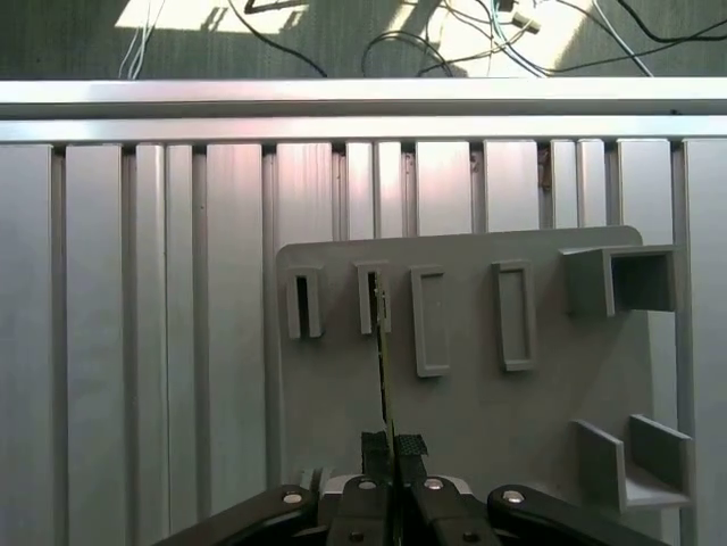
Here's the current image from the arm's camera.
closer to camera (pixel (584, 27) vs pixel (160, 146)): pixel (160, 146)
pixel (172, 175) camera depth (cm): 25
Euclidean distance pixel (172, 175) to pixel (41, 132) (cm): 8
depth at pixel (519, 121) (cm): 26
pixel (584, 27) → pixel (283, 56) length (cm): 76
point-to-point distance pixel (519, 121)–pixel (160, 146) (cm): 21
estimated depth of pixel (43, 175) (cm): 25
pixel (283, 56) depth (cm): 109
